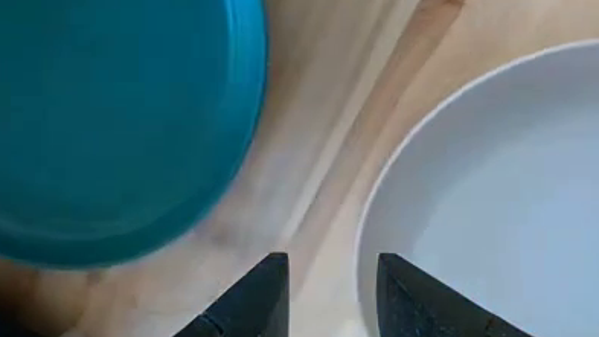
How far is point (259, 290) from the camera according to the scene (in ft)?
0.272

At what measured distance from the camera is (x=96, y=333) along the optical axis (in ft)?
0.872

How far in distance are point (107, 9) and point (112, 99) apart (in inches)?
1.50

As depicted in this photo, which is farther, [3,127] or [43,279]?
[43,279]

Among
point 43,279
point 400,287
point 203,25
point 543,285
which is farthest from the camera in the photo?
point 43,279

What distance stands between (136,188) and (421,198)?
5.12 inches

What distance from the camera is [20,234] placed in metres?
0.233

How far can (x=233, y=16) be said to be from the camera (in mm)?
197

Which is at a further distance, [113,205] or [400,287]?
[113,205]

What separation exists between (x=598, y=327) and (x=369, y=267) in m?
0.109

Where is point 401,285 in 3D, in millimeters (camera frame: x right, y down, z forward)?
(18, 21, 87)

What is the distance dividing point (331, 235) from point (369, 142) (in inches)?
1.88

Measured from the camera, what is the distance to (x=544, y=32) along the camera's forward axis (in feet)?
0.643

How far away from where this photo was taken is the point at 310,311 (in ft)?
0.802

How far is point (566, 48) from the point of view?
0.194 metres

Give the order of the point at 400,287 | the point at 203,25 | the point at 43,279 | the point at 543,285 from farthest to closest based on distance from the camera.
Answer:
the point at 43,279 > the point at 543,285 > the point at 203,25 > the point at 400,287

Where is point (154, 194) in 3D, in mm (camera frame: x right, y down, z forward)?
(-67, 12, 226)

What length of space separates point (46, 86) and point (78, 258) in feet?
0.263

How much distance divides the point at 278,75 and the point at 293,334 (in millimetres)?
130

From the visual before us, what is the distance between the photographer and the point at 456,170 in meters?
0.214

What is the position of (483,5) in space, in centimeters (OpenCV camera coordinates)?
(7.2, -6.4, 19.6)

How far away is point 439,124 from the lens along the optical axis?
206 mm

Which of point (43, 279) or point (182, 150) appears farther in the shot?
point (43, 279)
